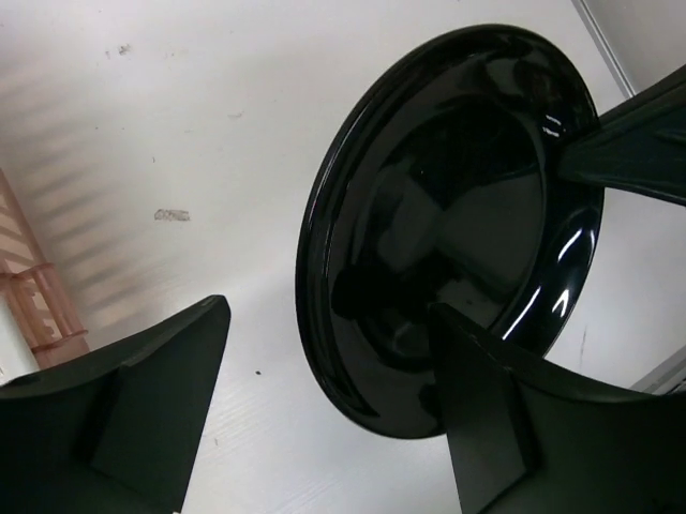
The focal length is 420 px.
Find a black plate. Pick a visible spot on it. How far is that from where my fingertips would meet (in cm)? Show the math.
Where the fingertips would meet: pixel (325, 308), depth ≈ 14.9 cm
Black plate: pixel (440, 203), depth ≈ 16.5 cm
Ahead = object depth − fingertip depth = 16.5 − 14.9 = 1.6 cm
Right of the fingertips ≈ 4.4 cm
Down from the fingertips ≈ -3.9 cm
Distance = √(ahead² + right² + down²) = √(1.6² + 4.4² + (-3.9)²) = 6.1 cm
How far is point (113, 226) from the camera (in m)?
0.37
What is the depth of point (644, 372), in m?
0.47
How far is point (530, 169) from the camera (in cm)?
18.0
